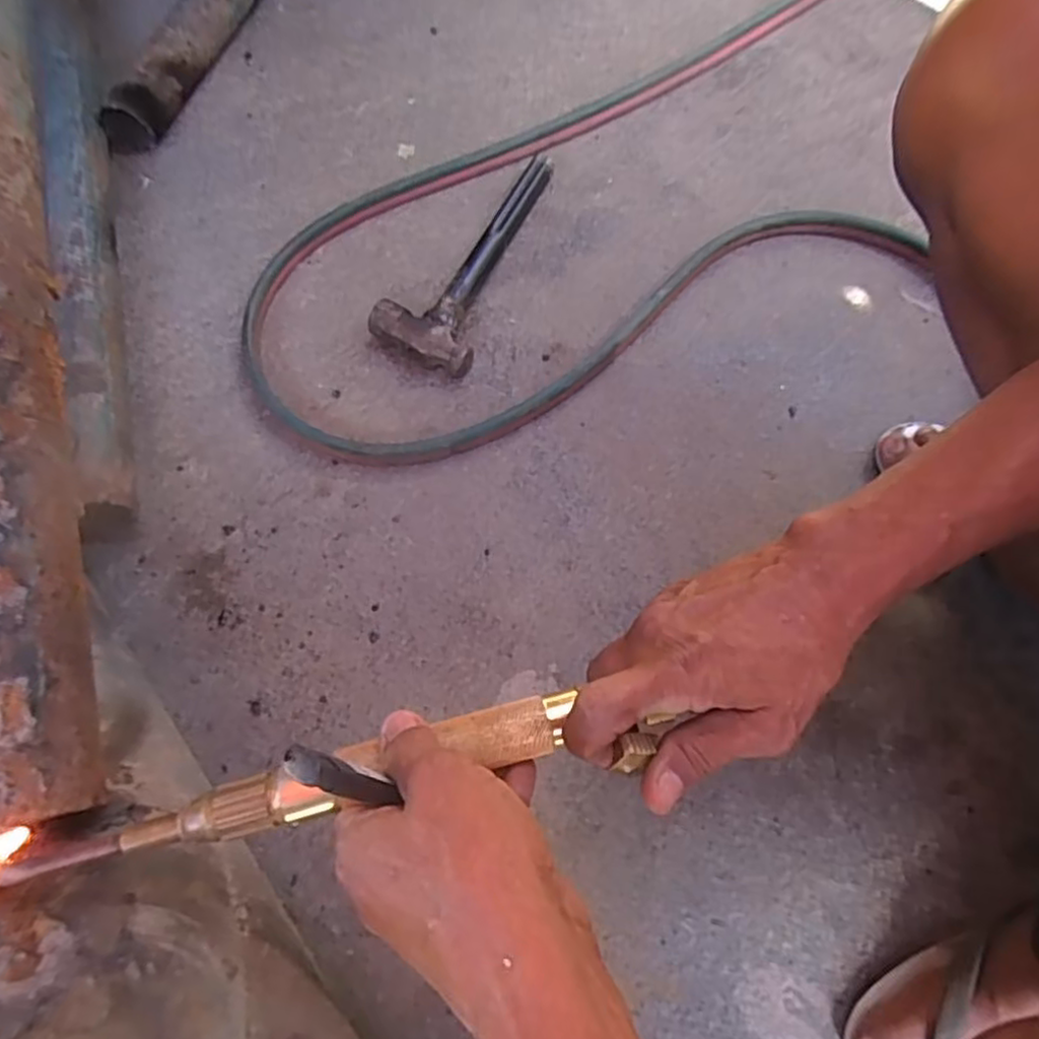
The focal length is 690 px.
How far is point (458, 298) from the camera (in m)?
0.695
